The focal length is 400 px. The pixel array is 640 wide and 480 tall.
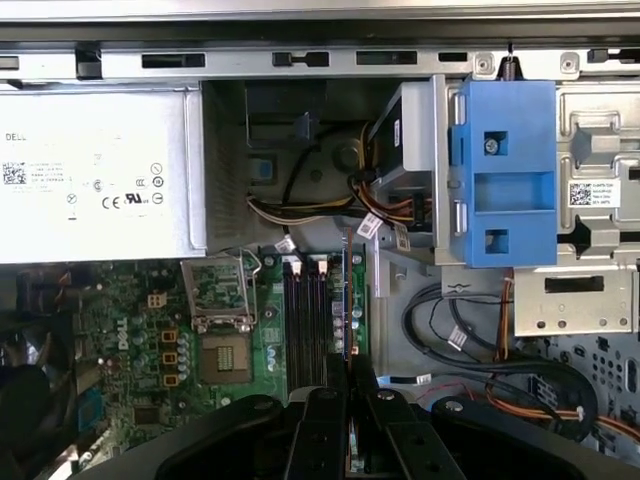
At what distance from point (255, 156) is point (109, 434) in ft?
0.871

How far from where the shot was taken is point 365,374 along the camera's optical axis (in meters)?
0.138

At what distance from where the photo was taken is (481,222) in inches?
6.87

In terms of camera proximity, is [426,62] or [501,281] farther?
[501,281]

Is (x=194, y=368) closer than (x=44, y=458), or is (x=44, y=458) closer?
(x=44, y=458)

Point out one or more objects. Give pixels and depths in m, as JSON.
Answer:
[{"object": "open CPU socket", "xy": [221, 356], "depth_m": 0.328}, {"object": "grey power supply", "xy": [95, 169], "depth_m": 0.180}, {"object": "motherboard", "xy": [131, 340], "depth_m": 0.326}]

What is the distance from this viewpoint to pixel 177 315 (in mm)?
325

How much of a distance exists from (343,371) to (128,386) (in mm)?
265

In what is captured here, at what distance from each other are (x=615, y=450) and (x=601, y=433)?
1.1 centimetres

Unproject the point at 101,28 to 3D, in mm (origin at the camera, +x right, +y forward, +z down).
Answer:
(-92, 163, -90)

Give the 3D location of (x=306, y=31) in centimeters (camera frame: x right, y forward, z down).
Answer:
(-0.6, 16.6, -9.0)

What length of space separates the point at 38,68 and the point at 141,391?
10.15 inches

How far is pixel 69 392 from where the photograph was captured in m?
0.271

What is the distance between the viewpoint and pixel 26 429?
231 mm

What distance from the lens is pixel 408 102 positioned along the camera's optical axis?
0.181 m

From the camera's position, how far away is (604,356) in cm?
26.3

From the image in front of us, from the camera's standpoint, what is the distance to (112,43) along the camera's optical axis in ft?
0.542

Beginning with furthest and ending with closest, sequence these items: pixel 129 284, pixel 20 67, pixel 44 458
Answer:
pixel 129 284, pixel 44 458, pixel 20 67
